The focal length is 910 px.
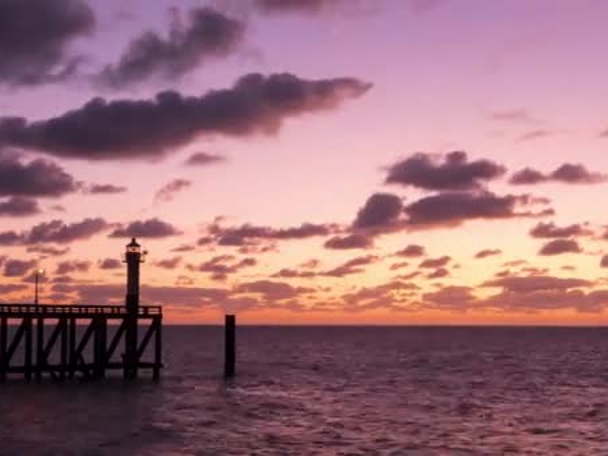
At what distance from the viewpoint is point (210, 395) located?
2312 inches

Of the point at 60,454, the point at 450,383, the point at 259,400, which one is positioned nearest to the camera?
the point at 60,454

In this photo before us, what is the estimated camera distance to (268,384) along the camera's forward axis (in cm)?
6926

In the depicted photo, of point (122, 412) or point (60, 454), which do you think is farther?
point (122, 412)

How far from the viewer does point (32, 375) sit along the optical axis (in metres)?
70.2

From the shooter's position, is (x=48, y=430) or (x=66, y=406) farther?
(x=66, y=406)

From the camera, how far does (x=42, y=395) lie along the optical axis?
52.6 m

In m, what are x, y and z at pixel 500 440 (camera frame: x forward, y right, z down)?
(40.61, 8.84, 9.56)

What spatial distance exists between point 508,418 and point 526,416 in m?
1.40

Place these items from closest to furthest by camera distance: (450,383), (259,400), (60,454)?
(60,454)
(259,400)
(450,383)

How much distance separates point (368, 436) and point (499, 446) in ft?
19.3

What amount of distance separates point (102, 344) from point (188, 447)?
23.7m

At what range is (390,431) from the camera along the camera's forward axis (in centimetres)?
4289

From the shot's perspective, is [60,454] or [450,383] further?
[450,383]

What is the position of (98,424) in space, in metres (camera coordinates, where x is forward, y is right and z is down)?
(42.24, -9.54, 9.12)

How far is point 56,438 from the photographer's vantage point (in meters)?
38.3

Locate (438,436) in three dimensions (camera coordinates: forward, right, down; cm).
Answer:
(4157, 616, 959)

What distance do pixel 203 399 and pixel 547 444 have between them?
23.5m

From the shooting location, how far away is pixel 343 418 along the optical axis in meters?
48.1

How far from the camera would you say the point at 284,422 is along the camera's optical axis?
1812 inches

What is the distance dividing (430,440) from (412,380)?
37093 mm

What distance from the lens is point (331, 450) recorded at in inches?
1470

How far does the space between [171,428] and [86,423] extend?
398 cm
